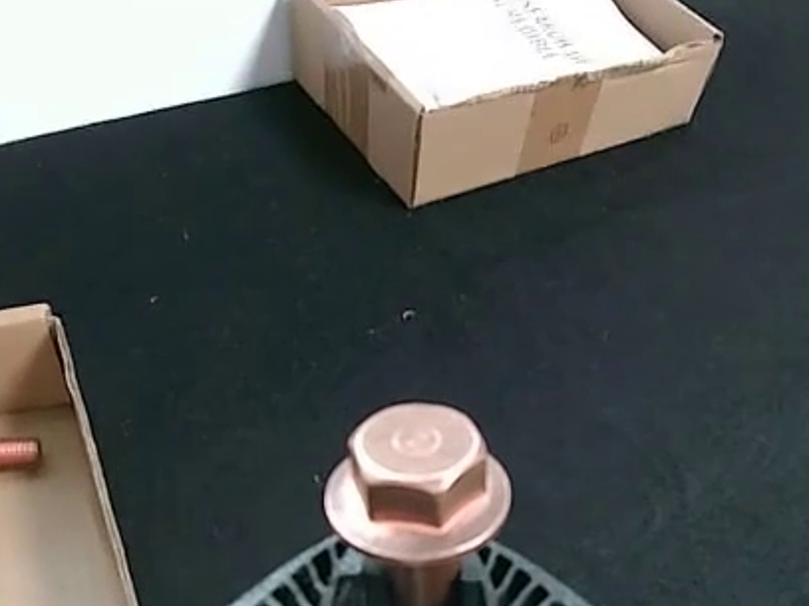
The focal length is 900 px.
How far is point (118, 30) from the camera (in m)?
0.40
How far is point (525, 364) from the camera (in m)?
0.37
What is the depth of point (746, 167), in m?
0.48
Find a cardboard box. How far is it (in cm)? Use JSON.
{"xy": [432, 153], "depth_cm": 40.2}
